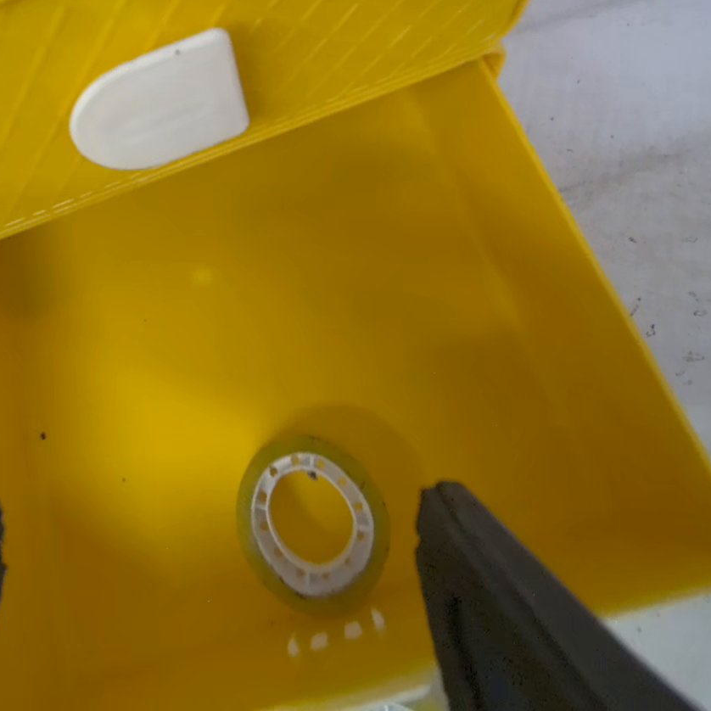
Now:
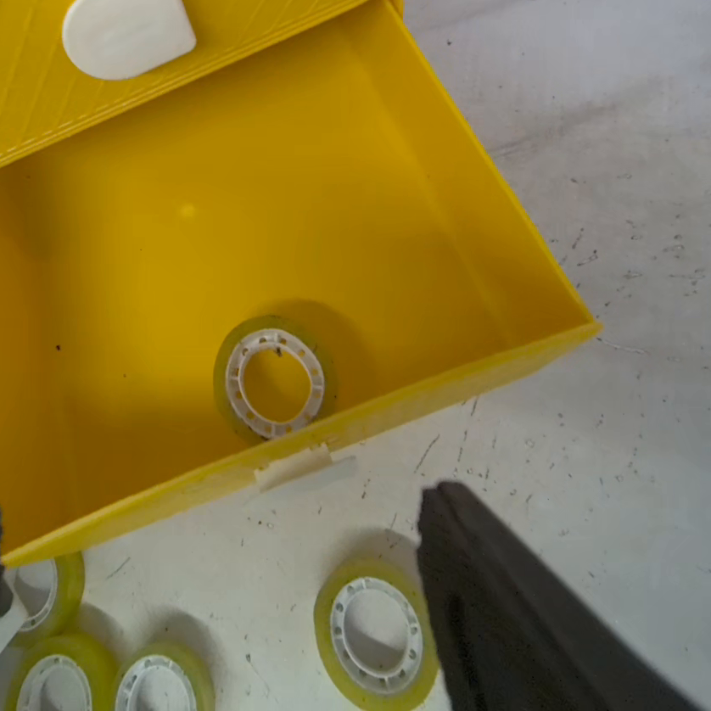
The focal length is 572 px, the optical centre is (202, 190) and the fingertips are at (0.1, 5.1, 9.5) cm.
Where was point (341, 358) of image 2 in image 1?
[393, 498]
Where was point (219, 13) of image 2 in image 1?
[278, 83]
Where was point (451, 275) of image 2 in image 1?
[522, 387]
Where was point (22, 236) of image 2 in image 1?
[1, 293]
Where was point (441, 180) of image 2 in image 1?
[515, 268]
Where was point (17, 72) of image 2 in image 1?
[2, 154]
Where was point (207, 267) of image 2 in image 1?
[227, 353]
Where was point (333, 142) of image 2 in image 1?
[381, 204]
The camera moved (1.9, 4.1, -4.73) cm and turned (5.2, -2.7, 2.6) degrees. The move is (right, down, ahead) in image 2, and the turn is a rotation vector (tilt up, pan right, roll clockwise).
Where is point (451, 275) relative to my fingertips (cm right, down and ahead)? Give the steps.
Match in image 1: (522, 387)
Lens distortion: small
Corrected for the turn = (522, 387) rotated by (-5.2, 2.7, -2.6) degrees = (581, 437)
Parallax in y = 437 - 275 = 162 px
Pixels from centre = 437 - 190 = 247 px
Depth = (focal length · move down - pixels from centre · move ahead) / parallax = (572 · 4.1 - 247 · (-4.73)) / 162 = (2345.2 - (-1168.31)) / 162 = 3513.51 / 162 = 21.7 cm
Right of the camera ≈ 9.5 cm
Down from the camera ≈ 3.0 cm
Offset = (right, down, depth) - fingertips = (9.5, 3.0, 21.7) - (0.1, 5.1, 9.5) = (9.4, -2.1, 12.2) cm
If I closed now, would that point be between the fingertips? no
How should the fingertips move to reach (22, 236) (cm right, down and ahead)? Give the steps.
Match in image 1: (1, 293)
Lens distortion: small
Corrected for the turn = (1, 293) rotated by (-5.2, 2.7, -2.6) degrees = (33, 354)
Parallax in y = 354 - 236 = 118 px
Pixels from centre = 354 - 190 = 164 px
Depth = (focal length · move down - pixels from centre · move ahead) / parallax = (572 · 4.1 - 164 · (-4.73)) / 118 = (2345.2 - (-775.72)) / 118 = 3120.92 / 118 = 26.4 cm
Right of the camera = (x - centre x) · depth / focal length = (22 - 202) · 26.4 / 572 = -8.3 cm
Down from the camera = (y - centre y) · depth / focal length = (236 - 190) · 26.4 / 572 = 2.1 cm
Offset = (right, down, depth) - fingertips = (-8.3, 2.1, 26.4) - (0.1, 5.1, 9.5) = (-8.4, -3.0, 16.9) cm
If I closed now, would that point be between the fingertips? no
